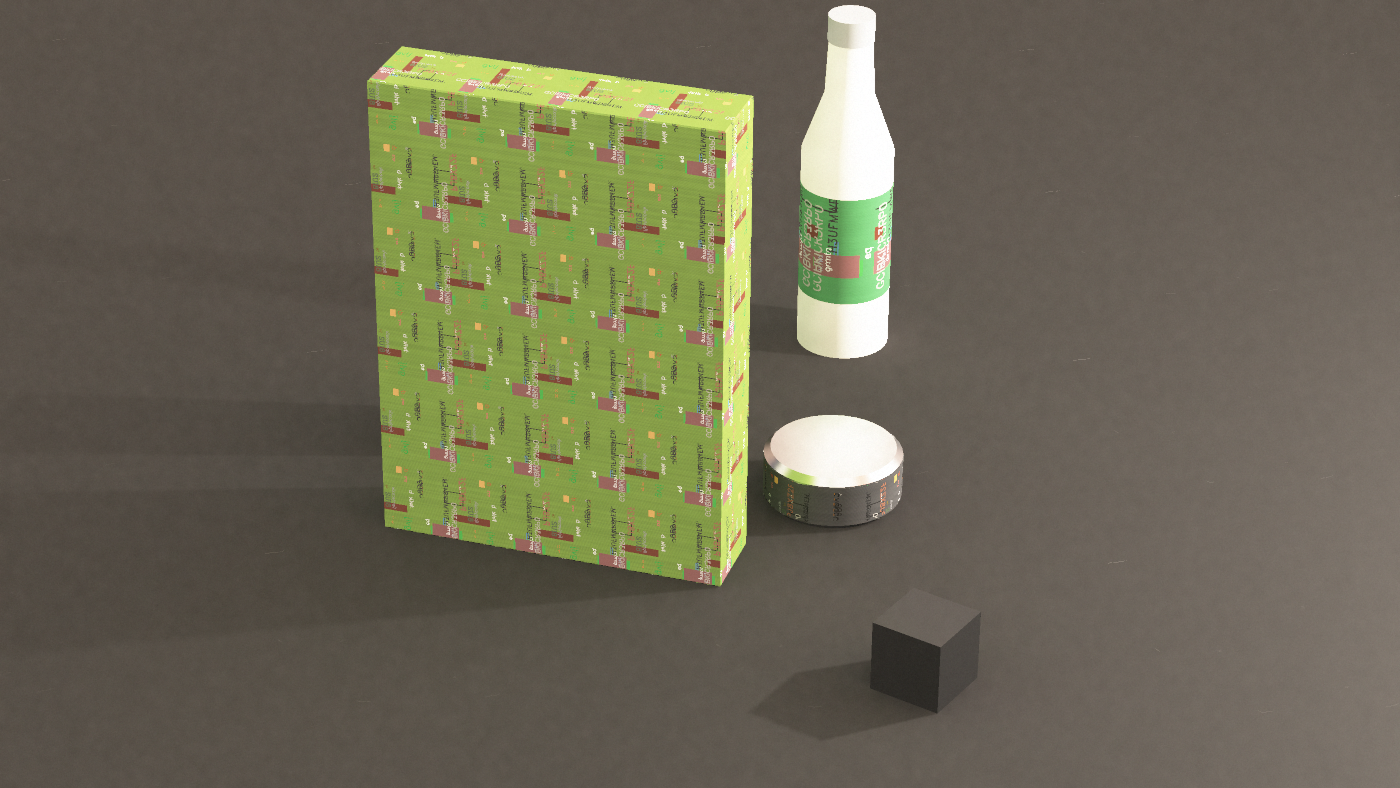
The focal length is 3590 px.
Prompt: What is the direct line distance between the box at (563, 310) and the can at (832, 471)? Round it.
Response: approx 21 centimetres

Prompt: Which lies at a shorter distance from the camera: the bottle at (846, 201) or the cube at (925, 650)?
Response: The closer one is the cube.

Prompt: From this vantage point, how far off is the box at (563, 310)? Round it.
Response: Approximately 205 centimetres.

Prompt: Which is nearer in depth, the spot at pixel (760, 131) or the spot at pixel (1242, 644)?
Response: The spot at pixel (1242, 644).

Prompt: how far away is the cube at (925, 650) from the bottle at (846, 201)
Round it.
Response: Best guess: 41 centimetres.

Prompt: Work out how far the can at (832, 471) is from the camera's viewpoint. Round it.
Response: 216 centimetres from the camera.

